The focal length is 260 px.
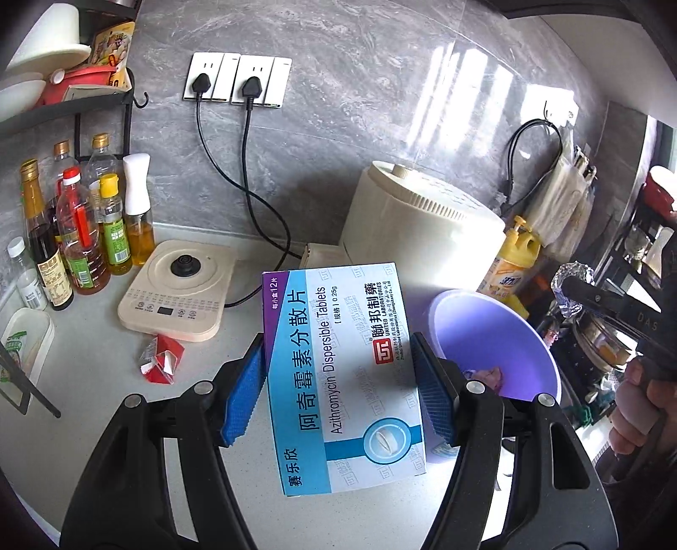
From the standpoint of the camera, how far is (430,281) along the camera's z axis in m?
0.299

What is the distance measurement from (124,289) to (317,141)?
1.421 ft

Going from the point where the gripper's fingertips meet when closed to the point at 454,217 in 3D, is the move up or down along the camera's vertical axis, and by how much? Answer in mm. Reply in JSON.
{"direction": "up", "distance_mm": 93}

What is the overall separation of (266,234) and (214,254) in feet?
0.366

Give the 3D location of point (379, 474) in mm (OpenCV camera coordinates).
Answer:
(17, 82, 80)

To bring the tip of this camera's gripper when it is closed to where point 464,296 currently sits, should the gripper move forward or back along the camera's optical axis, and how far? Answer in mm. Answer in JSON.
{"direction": "forward", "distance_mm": 168}

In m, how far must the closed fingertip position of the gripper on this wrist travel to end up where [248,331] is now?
0.283

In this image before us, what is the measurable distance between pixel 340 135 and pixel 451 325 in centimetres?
35.1

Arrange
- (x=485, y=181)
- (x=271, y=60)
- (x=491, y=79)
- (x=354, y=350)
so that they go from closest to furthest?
1. (x=354, y=350)
2. (x=271, y=60)
3. (x=491, y=79)
4. (x=485, y=181)

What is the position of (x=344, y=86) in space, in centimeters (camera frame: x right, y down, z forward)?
(1.1, -30.9, 35.5)

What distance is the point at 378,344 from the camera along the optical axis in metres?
0.104

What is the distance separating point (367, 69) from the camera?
338 mm

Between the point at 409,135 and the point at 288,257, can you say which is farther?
the point at 288,257

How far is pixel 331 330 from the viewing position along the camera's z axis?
10.4cm

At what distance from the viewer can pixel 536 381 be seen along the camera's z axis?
23.4 cm

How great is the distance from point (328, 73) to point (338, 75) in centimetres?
1.7

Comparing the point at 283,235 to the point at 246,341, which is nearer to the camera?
the point at 246,341

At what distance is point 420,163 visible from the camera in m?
0.453

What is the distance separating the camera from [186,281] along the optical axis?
1.237 ft

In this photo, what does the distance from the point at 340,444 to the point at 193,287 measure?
14.63 inches

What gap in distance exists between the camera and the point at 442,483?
0.763 ft

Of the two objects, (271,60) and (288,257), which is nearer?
(271,60)

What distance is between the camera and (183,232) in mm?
455

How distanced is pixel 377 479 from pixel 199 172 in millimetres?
498

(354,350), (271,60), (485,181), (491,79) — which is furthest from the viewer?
(485,181)

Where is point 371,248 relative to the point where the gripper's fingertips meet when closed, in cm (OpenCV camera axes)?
(4.0, -6.2, 17.9)

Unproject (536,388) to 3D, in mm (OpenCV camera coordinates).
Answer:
(245, 144, 227)
